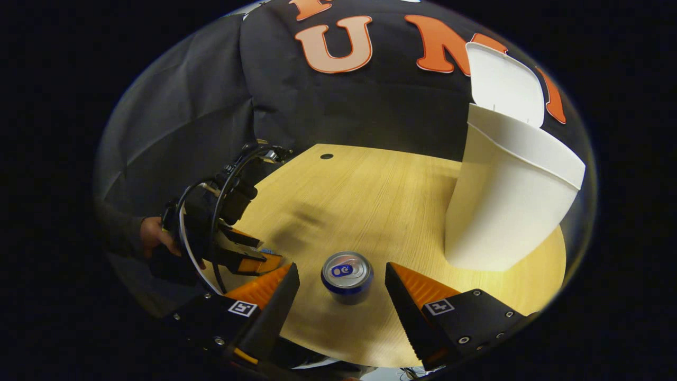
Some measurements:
The camera is separated from the surface at (433, 255) by 25 centimetres.
Of the surface at (431, 218) and the surface at (210, 157), the more distant from the viewpoint is the surface at (210, 157).
From the viewpoint of this photo, the surface at (365, 208) is 37 centimetres away.
The estimated depth of the surface at (464, 216) from the camera is 20 centimetres.
The surface at (425, 116) is at a depth of 45 centimetres.
The distance from the camera to the surface at (291, 105) is 62 centimetres.
